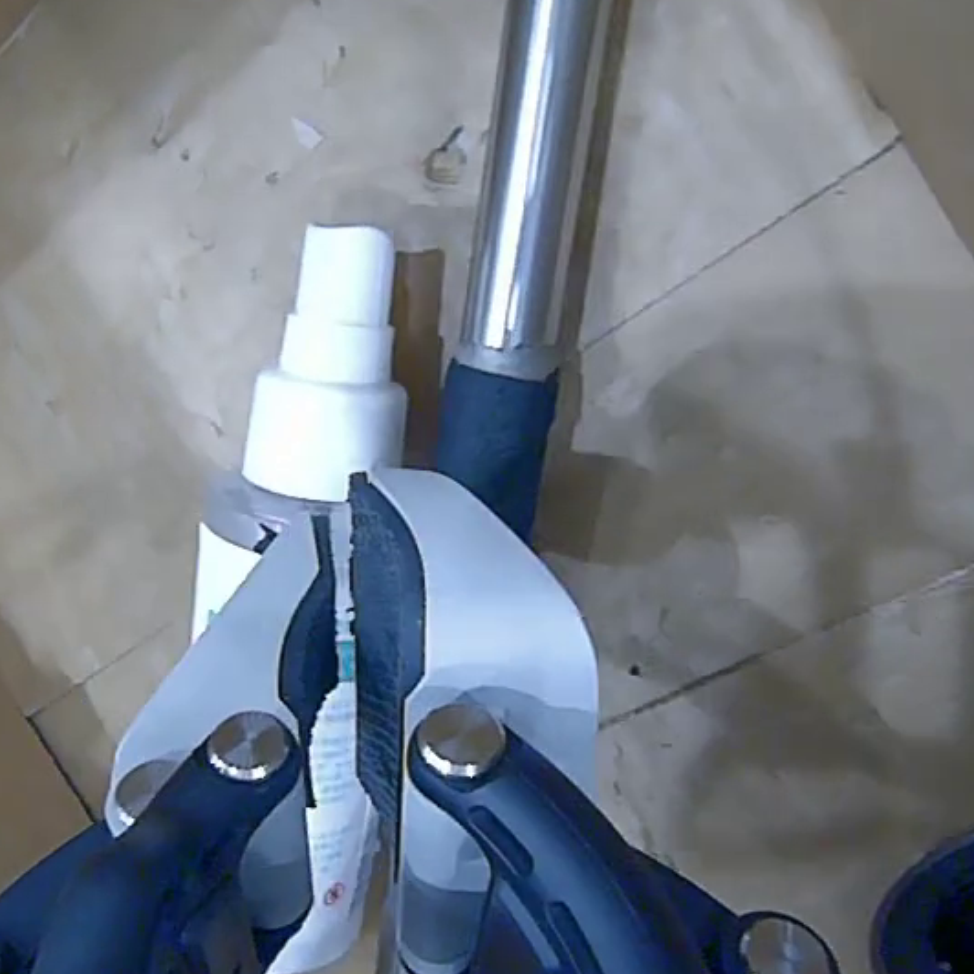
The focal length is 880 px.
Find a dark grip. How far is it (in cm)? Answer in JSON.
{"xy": [495, 425], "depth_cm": 14.3}
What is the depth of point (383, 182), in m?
0.15
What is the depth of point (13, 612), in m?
0.21
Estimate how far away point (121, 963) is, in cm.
6.6
